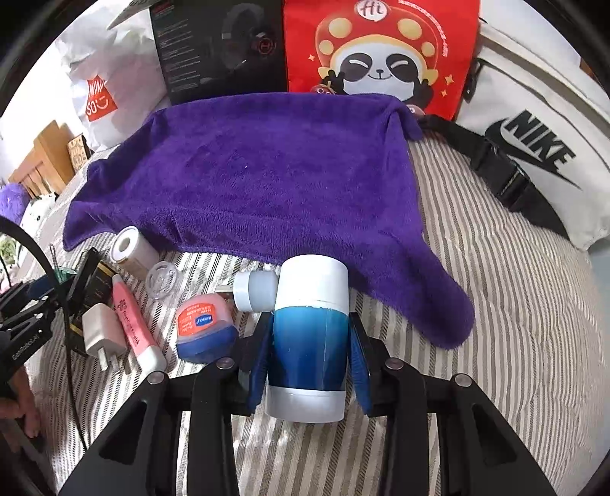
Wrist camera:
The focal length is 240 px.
Along the viewing direction, how far away is the surface at (216, 380)? Answer in metres.
approx. 0.066m
0.066m — is the surface at (250, 295) closer than that to the camera?
no
Do you think the surface at (130, 170) or the surface at (419, 413) is closer to the camera?
the surface at (419, 413)
How far is the surface at (276, 450) from me, looking through this camera? Answer in metres.
approx. 0.090m
Please compare the surface at (490, 352) and the surface at (293, 202) and say which is nearer to the camera.
the surface at (490, 352)
Find the distance between the surface at (276, 450) and the surface at (419, 413). Answer in metres.
approx. 0.082m
